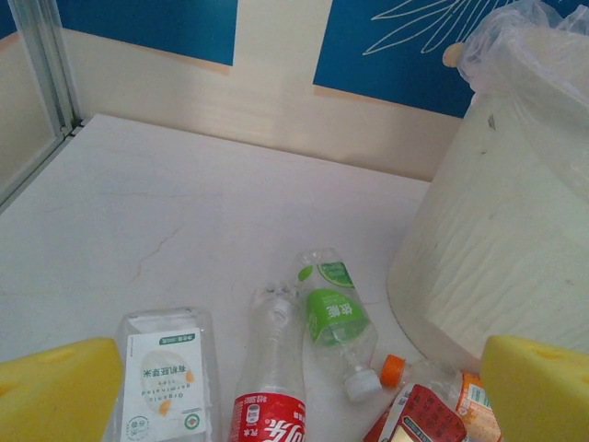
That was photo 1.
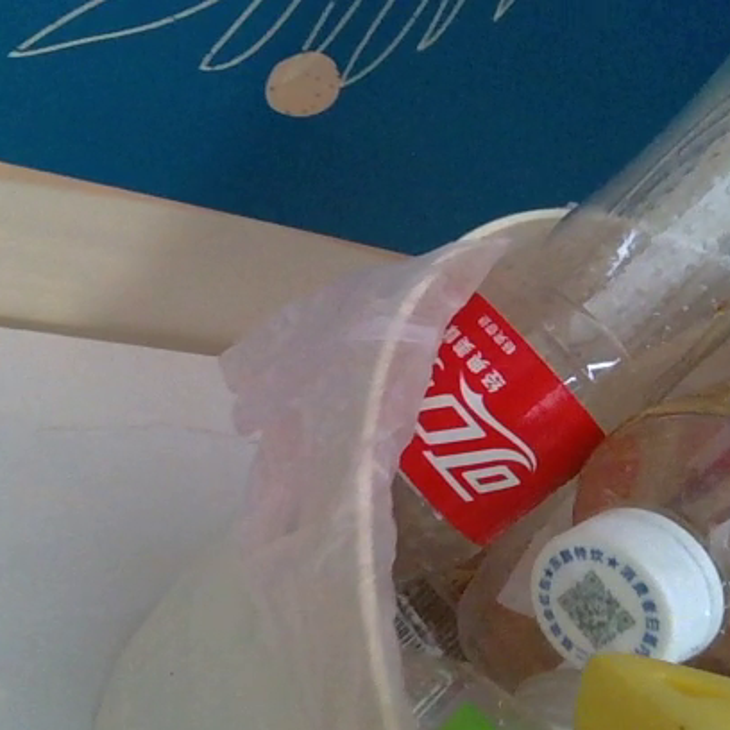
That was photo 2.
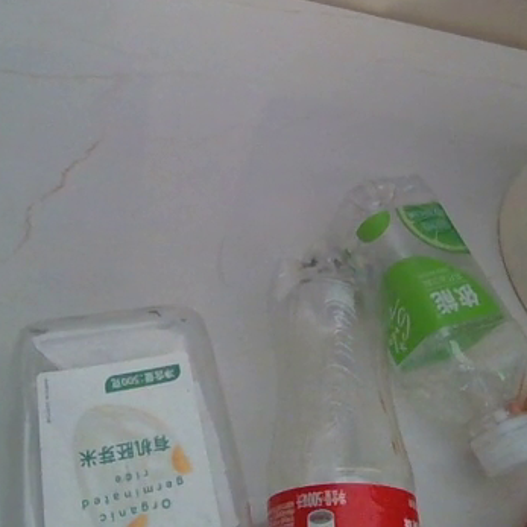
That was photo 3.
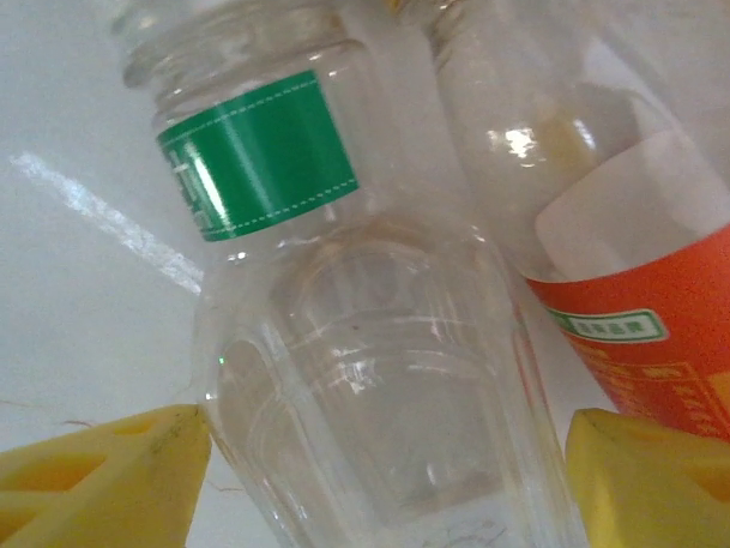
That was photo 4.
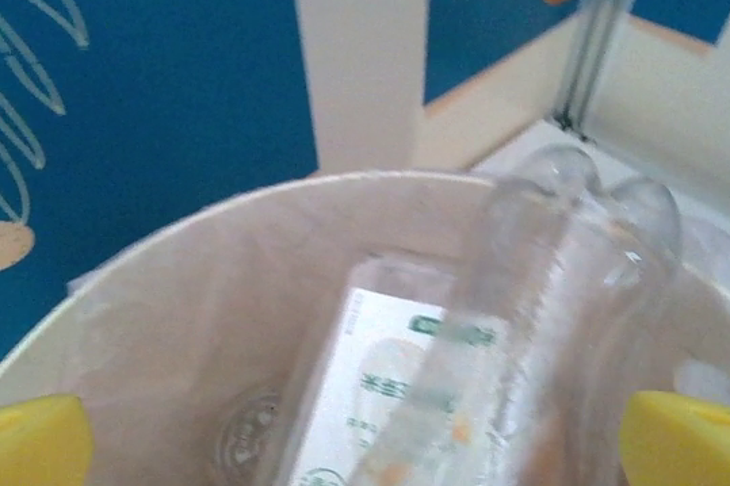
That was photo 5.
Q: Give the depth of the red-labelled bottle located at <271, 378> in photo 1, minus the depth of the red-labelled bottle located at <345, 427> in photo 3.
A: 5.6 centimeters
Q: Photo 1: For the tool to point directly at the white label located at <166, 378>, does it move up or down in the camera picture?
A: Down
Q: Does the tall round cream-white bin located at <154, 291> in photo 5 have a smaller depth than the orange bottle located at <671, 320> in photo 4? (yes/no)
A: No
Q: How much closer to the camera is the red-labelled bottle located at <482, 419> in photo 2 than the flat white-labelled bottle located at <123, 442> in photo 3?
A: 4.0 centimeters
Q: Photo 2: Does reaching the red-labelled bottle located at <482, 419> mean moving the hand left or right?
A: Right
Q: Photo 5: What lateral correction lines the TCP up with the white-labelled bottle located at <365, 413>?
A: 0.5 centimeters to the right
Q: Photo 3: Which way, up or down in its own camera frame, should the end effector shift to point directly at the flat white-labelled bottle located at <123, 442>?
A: Down
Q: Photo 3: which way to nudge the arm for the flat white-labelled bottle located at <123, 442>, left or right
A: Left
